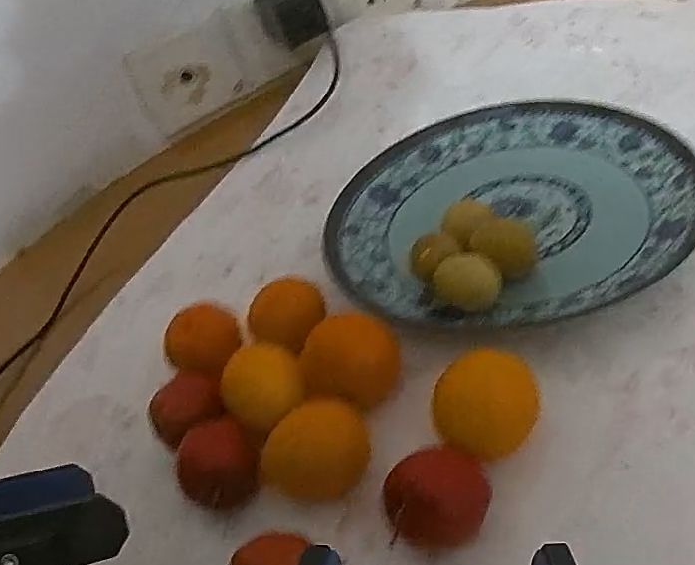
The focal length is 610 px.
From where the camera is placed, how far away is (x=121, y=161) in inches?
20.71

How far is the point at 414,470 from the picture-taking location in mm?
167

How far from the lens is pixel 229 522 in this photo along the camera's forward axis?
0.693 ft

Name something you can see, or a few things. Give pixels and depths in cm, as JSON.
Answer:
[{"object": "blue patterned plate", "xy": [648, 165], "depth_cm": 26.7}, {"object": "charger", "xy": [290, 11], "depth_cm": 45.3}]

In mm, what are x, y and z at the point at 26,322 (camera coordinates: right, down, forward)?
(-236, 19, 406)

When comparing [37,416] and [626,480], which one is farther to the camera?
[37,416]

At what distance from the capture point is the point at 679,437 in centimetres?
17.1

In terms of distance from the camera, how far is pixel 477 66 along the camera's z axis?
418 millimetres

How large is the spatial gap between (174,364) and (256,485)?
7.3cm

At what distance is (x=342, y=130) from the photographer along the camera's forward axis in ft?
1.37

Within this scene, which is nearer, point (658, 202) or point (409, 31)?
point (658, 202)

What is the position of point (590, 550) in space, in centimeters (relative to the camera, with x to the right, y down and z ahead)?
(7.0, 7.7, 15.6)

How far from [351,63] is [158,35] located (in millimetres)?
172

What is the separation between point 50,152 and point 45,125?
25 mm

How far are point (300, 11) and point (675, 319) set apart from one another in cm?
37.4

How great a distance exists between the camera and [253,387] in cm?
22.0

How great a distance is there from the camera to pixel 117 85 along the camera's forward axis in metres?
0.49

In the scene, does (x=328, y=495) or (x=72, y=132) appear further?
(x=72, y=132)
